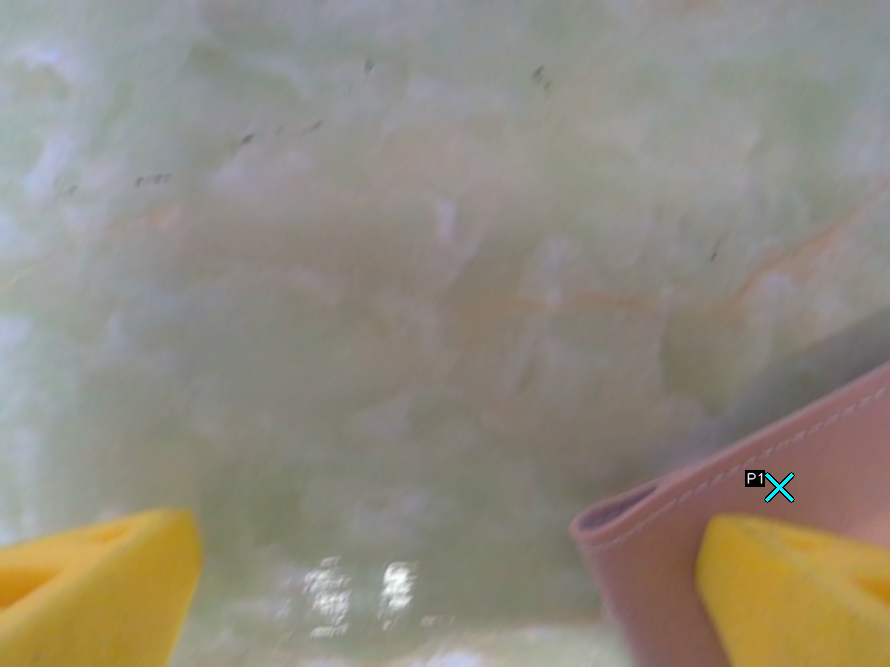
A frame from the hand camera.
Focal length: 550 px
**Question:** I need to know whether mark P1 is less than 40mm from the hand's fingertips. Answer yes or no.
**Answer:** No

